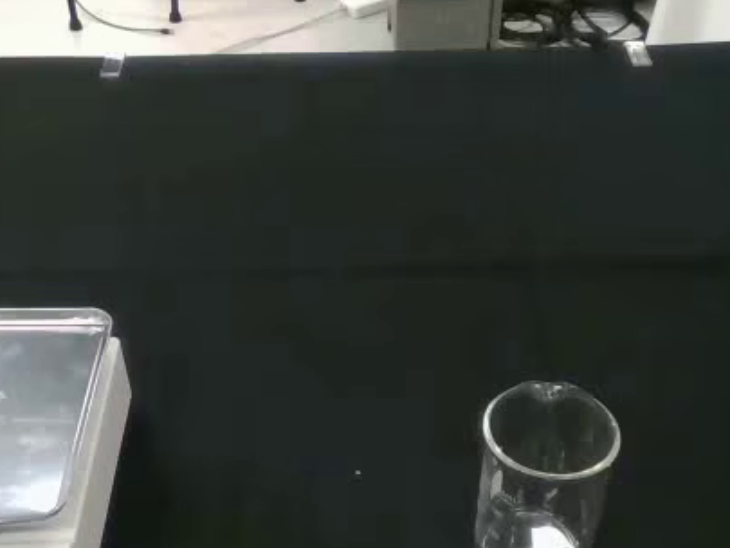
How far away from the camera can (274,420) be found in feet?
2.240

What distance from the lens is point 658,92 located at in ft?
2.921

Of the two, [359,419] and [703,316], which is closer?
[359,419]

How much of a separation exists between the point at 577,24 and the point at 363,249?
5.575 ft

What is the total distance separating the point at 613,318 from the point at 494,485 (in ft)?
0.771

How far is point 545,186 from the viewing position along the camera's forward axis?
86.0cm

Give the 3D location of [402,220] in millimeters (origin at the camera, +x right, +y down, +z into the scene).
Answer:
(29, -41, 848)

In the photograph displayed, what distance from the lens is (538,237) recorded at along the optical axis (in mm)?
841

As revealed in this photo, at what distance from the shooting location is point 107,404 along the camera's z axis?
2.056 feet

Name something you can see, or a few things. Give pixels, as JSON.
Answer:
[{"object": "beaker", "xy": [547, 485]}]

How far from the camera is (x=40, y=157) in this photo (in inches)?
33.90

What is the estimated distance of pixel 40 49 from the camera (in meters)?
2.376

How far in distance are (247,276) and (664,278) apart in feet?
0.982

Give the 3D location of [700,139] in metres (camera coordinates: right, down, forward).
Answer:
(0.263, -0.105, 0.877)

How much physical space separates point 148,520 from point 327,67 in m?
0.414

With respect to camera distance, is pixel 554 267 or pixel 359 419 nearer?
pixel 359 419

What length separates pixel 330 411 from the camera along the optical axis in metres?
0.689

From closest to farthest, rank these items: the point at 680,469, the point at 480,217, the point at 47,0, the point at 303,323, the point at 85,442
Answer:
the point at 85,442
the point at 680,469
the point at 303,323
the point at 480,217
the point at 47,0
